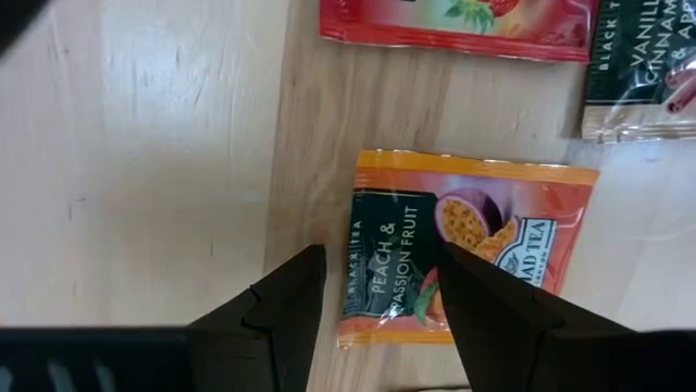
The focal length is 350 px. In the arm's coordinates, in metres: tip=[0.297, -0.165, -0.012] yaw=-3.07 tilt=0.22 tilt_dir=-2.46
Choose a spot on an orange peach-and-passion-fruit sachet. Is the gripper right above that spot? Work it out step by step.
Orange peach-and-passion-fruit sachet: pixel (479, 245)
Where the gripper would land: (382, 260)
Gap right in the picture ~ 0.028 m
Gap up in the picture ~ 0.006 m
Picture right, in the arm's axes = (cos(yaw), sin(yaw)) = (cos(-3.07), sin(-3.07)) = (-0.997, -0.072)
Picture up, in the arm's axes = (-sin(yaw), cos(yaw)) = (0.072, -0.997)
Move = gap right * picture right + gap up * picture up = 0.028 * (-0.997, -0.072) + 0.006 * (0.072, -0.997) = (-0.027, -0.008) m
Target = tip + move = (0.297, -0.165) + (-0.027, -0.008) = (0.270, -0.173) m
Distance to move = sqrt((-0.027)**2 + (-0.008)**2) = 0.028 m
Lined up (within 0.02 m)? 0.028 >= 0.02, so no
